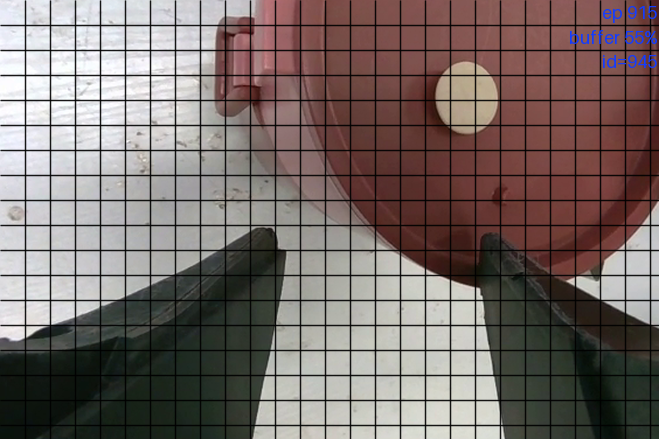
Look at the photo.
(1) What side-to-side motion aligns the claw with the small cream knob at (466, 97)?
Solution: 26 mm right.
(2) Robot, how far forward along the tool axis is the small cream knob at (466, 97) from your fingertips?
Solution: 31 mm.
